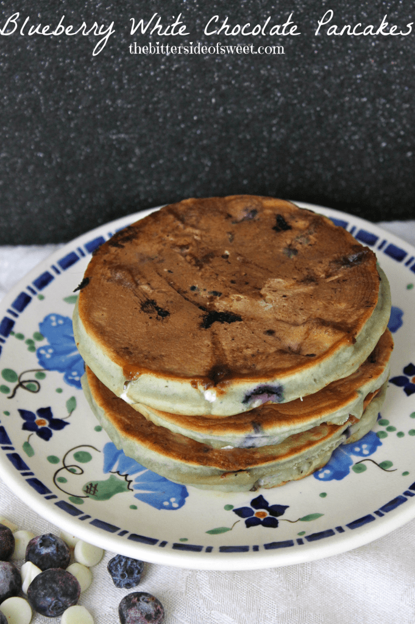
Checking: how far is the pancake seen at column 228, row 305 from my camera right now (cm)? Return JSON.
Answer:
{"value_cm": 32.7}
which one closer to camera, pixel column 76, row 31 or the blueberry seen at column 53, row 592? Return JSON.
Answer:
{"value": "blueberry seen at column 53, row 592"}
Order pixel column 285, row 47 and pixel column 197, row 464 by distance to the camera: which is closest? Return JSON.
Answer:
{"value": "pixel column 197, row 464"}
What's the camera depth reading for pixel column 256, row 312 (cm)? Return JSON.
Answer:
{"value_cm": 32.4}
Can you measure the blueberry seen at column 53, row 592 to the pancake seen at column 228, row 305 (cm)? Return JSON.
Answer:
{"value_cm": 11.1}
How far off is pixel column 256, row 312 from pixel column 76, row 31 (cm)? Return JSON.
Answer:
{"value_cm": 16.4}
